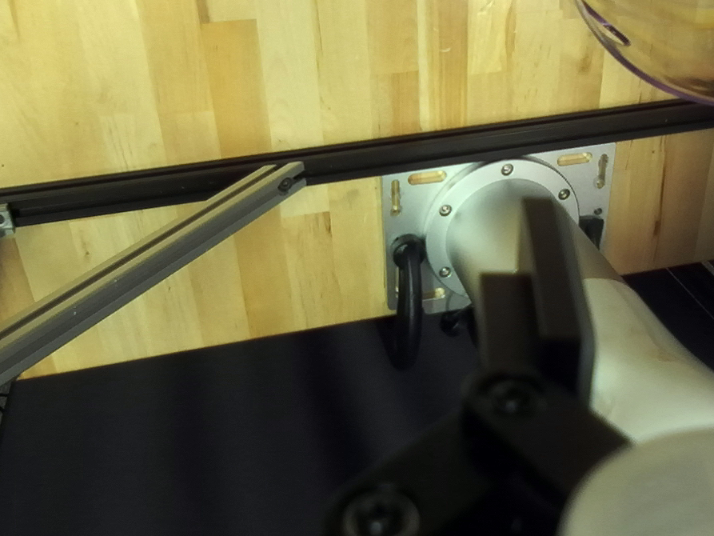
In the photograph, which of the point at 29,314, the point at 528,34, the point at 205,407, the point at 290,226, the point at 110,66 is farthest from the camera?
the point at 205,407

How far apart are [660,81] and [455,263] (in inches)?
8.46

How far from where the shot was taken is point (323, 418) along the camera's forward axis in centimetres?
88.6

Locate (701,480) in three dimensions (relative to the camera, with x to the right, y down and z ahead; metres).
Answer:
(0.030, 0.018, 0.070)

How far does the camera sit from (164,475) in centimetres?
84.5

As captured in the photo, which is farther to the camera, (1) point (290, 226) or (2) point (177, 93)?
(1) point (290, 226)

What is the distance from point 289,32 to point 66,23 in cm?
13.4

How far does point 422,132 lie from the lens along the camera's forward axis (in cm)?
61.3

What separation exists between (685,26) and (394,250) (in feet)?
0.90

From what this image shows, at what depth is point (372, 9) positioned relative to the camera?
55.8 cm

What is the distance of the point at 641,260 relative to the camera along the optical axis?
2.336ft

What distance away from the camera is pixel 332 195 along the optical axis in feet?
2.05

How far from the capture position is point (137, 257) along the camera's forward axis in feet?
1.62

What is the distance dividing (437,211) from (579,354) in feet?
1.70

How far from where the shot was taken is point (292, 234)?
637 millimetres

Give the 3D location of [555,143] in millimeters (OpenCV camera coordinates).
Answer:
(149, -93, 624)

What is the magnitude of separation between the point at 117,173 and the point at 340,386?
409 mm

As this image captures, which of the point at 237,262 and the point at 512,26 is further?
the point at 237,262

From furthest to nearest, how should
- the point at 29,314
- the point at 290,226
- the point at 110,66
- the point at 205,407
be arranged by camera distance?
the point at 205,407 > the point at 290,226 > the point at 110,66 > the point at 29,314

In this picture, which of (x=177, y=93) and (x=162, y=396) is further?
(x=162, y=396)

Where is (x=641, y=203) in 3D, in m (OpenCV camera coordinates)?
(0.235, -0.053, 0.680)

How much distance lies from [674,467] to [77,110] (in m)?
0.54

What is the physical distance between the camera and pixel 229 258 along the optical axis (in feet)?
2.09
